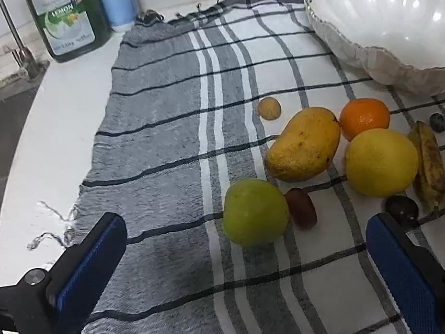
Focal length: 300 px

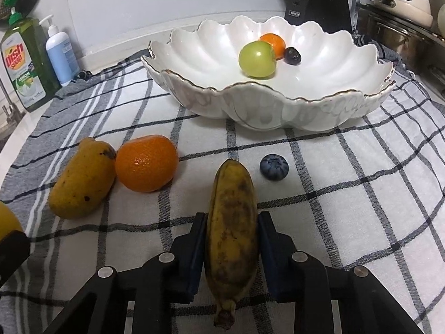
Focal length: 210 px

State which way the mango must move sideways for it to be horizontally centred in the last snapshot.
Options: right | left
right
